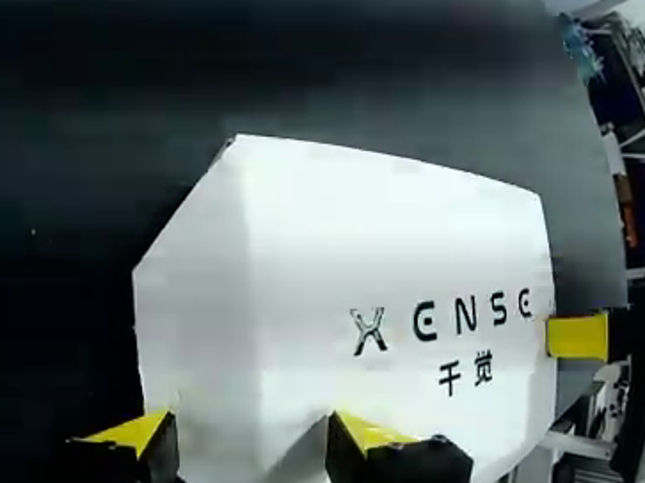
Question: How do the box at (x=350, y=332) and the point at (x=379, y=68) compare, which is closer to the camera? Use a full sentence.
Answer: Comparing the box at (x=350, y=332) and the point at (x=379, y=68), the smaller distance from the camera belongs to the box at (x=350, y=332).

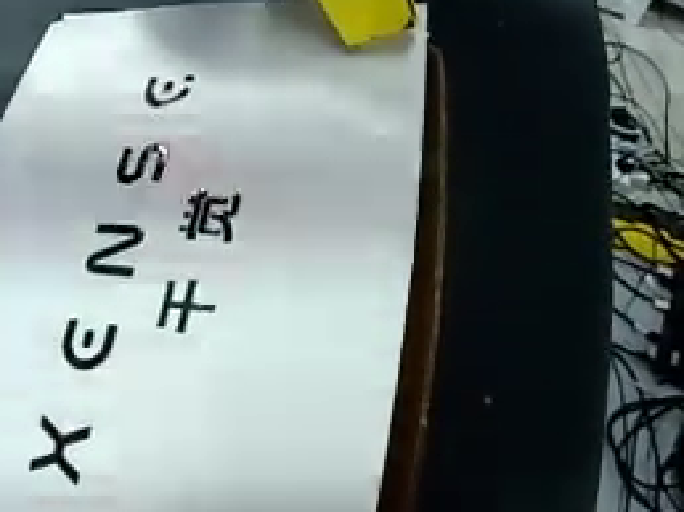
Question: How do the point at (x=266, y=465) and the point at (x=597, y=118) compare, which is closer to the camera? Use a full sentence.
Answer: Comparing the point at (x=266, y=465) and the point at (x=597, y=118), the smaller distance from the camera belongs to the point at (x=266, y=465).

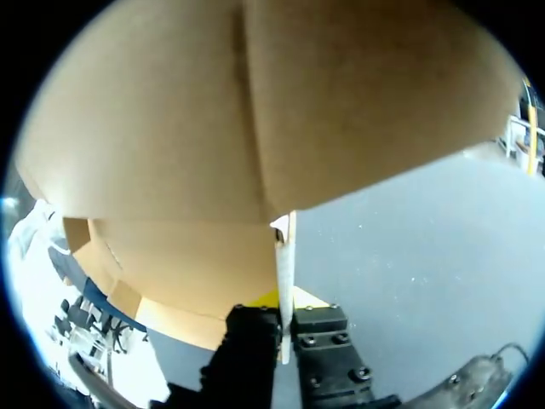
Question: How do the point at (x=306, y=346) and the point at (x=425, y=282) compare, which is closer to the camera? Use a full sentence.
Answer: Comparing the point at (x=306, y=346) and the point at (x=425, y=282), the smaller distance from the camera belongs to the point at (x=306, y=346).

